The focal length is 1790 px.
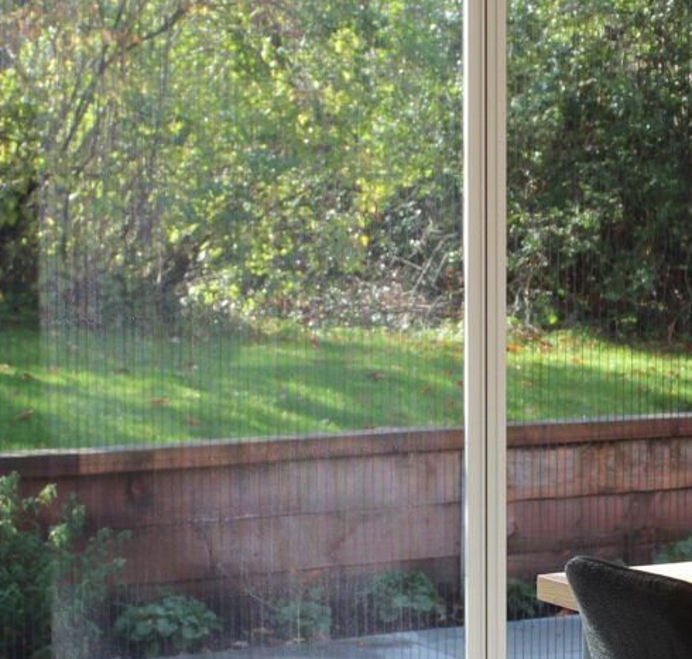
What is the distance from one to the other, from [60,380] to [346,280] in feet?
2.28

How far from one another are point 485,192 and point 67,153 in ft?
3.20

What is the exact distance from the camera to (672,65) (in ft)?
14.3

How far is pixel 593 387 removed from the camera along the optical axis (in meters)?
4.30

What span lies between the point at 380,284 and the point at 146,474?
694 millimetres

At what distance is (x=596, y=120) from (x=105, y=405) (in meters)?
1.37

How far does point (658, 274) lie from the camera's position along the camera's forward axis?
4.36 meters

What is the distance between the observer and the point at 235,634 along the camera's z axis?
4.00 metres

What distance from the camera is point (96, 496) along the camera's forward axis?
3893 millimetres

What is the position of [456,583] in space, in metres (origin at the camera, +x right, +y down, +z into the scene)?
(0.26, 0.60, 4.19)

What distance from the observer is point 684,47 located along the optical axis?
438 centimetres

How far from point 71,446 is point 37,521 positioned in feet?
0.58

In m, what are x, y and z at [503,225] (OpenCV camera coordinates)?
(0.37, -0.24, 4.19)

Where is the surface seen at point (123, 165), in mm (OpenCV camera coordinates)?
(-478, -351, 3882)

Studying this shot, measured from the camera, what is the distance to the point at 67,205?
3843mm

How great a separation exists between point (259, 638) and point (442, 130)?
124 centimetres

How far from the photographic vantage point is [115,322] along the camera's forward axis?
3900mm

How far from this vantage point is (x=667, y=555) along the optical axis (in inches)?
174
